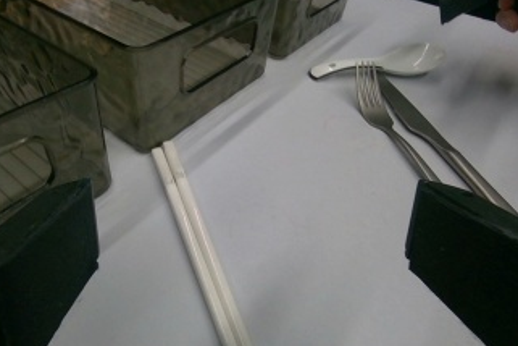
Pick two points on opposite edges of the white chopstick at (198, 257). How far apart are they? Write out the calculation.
Real size ≈ 1.4 cm
Edge pixels: (190, 261), (214, 252)
Size in the image = √((214 − 190)² + (261 − 252)²) = 26 px
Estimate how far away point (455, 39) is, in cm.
39.9
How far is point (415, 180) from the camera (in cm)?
24.0
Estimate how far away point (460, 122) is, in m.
0.289
